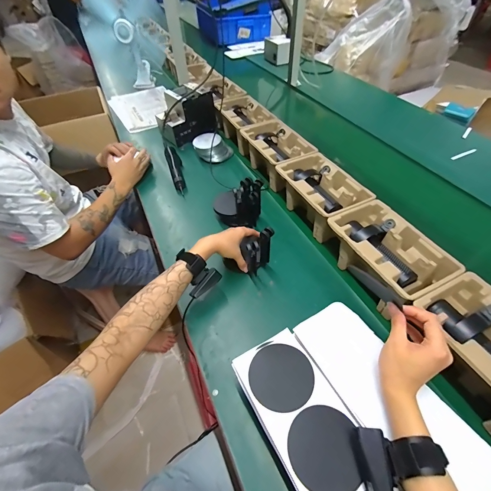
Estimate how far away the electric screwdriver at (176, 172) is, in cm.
90.0
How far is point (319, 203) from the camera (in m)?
0.676
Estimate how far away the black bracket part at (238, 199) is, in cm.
69.9
